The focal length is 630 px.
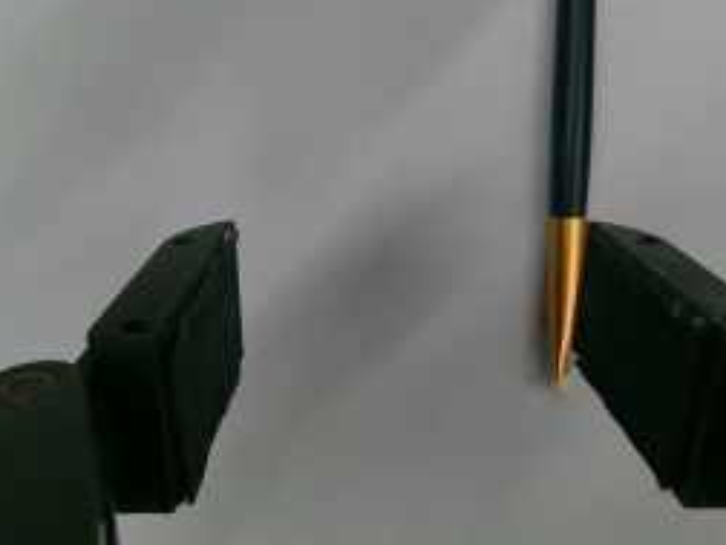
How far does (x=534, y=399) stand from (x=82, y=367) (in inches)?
4.06

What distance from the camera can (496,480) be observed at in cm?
14.9

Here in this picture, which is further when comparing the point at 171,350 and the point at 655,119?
the point at 655,119

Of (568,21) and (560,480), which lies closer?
(568,21)

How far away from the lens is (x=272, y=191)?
0.13m

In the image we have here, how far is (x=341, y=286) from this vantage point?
0.454 ft

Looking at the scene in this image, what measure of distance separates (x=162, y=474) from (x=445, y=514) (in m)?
0.09

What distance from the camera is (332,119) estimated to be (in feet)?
0.43

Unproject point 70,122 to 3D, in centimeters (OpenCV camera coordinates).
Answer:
(-6.1, -3.1, 13.0)

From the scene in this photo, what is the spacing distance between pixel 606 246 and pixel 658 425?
1.09 inches

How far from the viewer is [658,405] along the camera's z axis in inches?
3.25

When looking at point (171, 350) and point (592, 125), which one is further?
point (592, 125)

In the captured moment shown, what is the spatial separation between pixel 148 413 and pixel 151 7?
0.09 meters

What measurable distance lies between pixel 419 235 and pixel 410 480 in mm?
59

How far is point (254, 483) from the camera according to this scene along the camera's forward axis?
14.7 cm

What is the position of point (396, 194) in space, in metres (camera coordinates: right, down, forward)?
(0.007, -0.017, 0.134)

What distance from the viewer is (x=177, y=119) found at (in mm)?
130

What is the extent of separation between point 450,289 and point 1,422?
94 mm

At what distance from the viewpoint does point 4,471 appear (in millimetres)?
58

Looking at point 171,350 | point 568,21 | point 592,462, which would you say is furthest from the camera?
point 592,462

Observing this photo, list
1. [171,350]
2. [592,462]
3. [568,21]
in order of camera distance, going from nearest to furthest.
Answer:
1. [171,350]
2. [568,21]
3. [592,462]

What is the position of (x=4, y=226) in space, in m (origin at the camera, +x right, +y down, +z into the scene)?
(-0.077, -0.010, 0.134)

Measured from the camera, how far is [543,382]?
0.14 m
